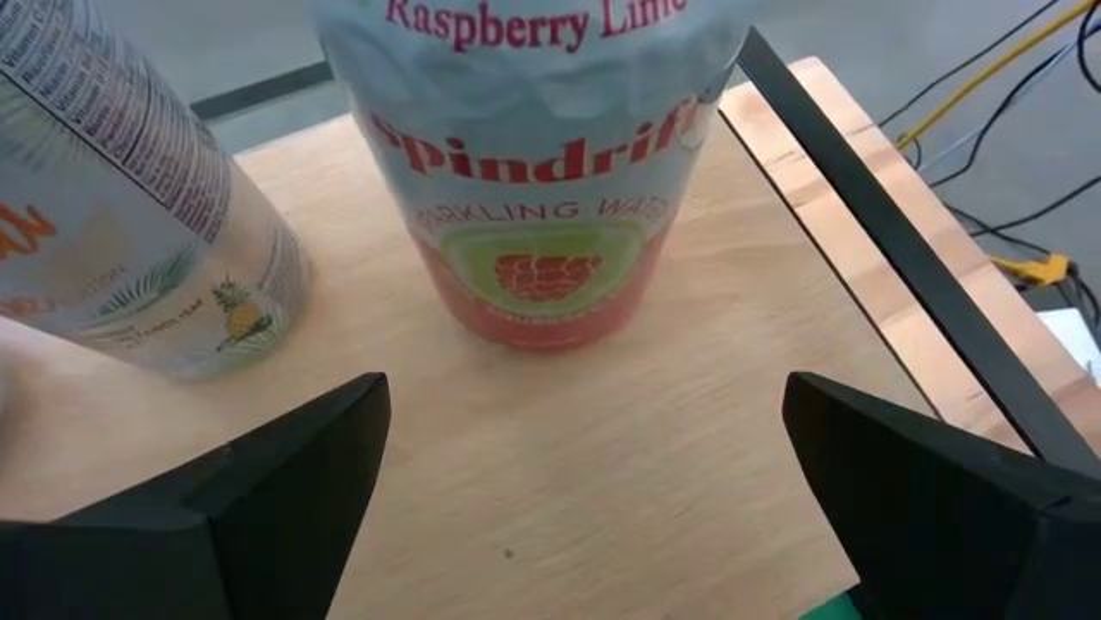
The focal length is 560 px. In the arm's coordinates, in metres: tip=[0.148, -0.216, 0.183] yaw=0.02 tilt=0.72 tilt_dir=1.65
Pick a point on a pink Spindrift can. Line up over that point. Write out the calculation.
Pink Spindrift can: at (547, 164)
Where the gripper would land: (596, 435)
Gap right in the picture ~ -0.008 m
Gap up in the picture ~ 0.025 m
Picture right, in the arm's axes = (cos(yaw), sin(yaw)) = (cos(0.02), sin(0.02)) = (1.000, 0.020)
Picture up, in the arm's axes = (-sin(yaw), cos(yaw)) = (-0.020, 1.000)
Move = gap right * picture right + gap up * picture up = -0.008 * (1.000, 0.020) + 0.025 * (-0.020, 1.000) = (-0.009, 0.025) m
New position = tip + move = (0.148, -0.216) + (-0.009, 0.025) = (0.139, -0.191) m
Length of the move = sqrt((-0.009)**2 + 0.025**2) = 0.027 m
Already lined up (within 0.02 m)? 0.027 >= 0.02, so no
